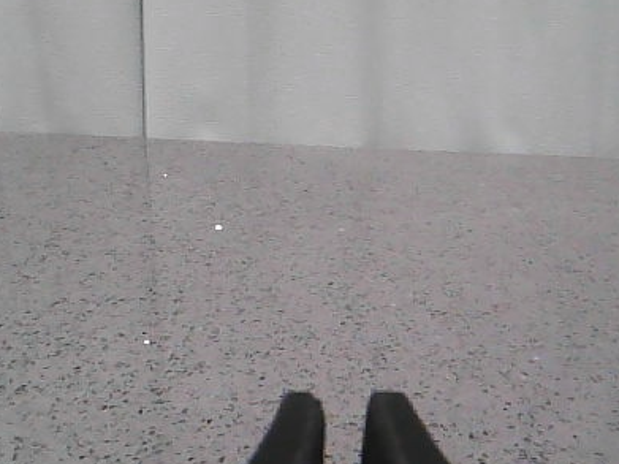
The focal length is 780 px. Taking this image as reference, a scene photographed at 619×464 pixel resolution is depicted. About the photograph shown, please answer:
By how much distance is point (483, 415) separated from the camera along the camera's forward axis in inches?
11.40

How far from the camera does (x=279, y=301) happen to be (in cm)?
37.4

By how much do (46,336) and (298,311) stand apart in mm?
109

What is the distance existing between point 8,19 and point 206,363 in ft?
1.28

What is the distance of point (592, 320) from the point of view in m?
0.36

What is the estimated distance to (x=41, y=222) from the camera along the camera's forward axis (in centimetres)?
46.2

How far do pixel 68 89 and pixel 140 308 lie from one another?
1.016ft

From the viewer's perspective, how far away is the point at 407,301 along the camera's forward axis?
377 mm

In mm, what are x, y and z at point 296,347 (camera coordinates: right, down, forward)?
(-5, 49, 334)

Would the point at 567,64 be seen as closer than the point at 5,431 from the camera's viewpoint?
No

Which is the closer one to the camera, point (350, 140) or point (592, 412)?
point (592, 412)

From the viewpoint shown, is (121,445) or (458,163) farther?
(458,163)

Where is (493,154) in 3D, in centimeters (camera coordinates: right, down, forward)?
(14.9, -6.3, 62.6)

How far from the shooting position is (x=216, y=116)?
61.9 cm

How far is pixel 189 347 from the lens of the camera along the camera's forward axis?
0.33m

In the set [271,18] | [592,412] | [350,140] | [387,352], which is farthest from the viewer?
[350,140]

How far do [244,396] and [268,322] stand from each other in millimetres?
60

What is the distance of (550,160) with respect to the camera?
610 mm

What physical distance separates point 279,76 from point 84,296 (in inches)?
11.40

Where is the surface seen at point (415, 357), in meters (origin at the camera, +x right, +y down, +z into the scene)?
(0.045, 0.053, 0.329)

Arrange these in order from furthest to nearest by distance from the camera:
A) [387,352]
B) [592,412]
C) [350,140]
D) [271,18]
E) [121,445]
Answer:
[350,140] → [271,18] → [387,352] → [592,412] → [121,445]

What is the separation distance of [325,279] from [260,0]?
27.1 centimetres

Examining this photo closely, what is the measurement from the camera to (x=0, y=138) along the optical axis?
2.022 feet
